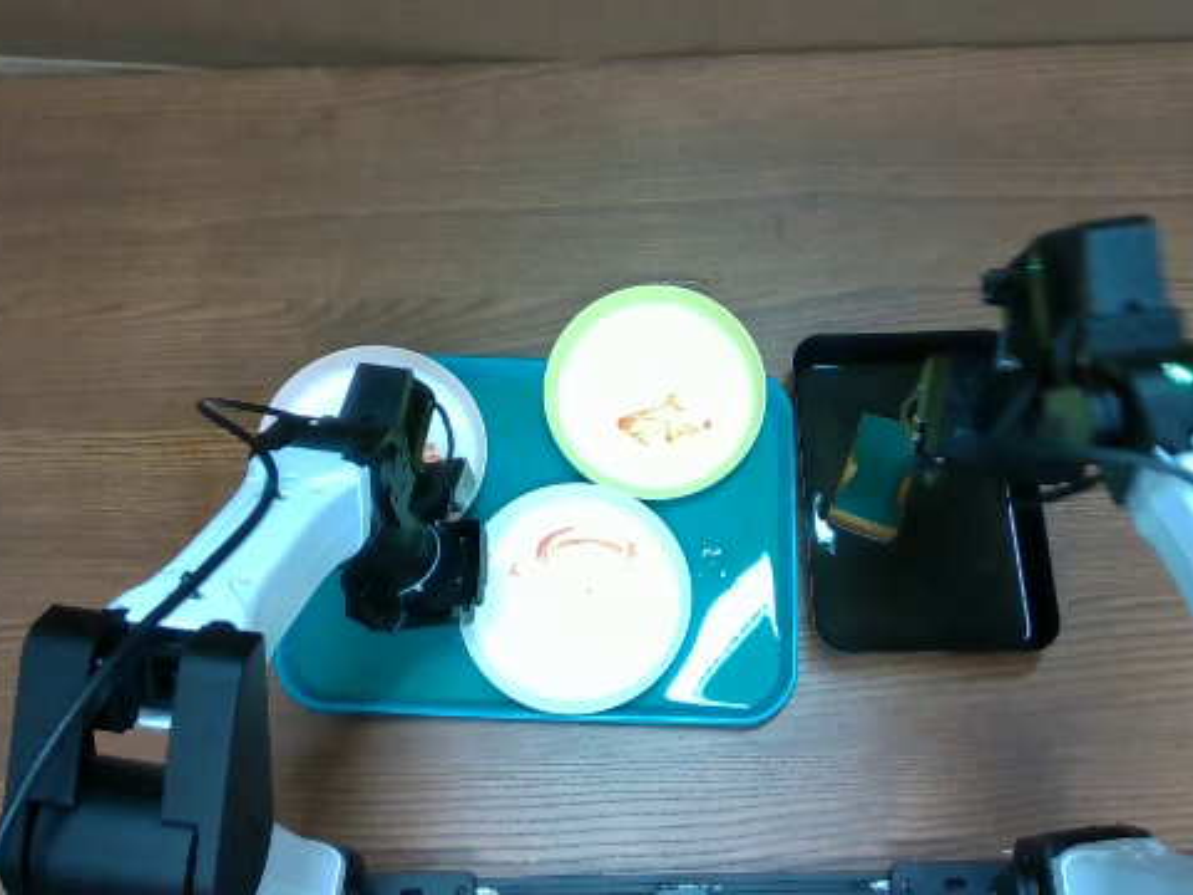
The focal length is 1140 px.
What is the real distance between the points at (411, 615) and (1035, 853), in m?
0.432
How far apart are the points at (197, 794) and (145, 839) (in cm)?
2.9
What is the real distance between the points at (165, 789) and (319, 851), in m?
0.239
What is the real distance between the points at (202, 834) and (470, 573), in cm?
36.0
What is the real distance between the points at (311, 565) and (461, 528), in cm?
24.4
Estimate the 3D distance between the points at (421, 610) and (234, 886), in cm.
33.3
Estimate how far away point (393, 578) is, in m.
0.754
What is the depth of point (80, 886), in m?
0.449
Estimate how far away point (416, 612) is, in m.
0.794
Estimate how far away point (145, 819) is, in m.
0.451
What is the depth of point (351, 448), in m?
0.634
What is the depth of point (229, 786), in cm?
44.5
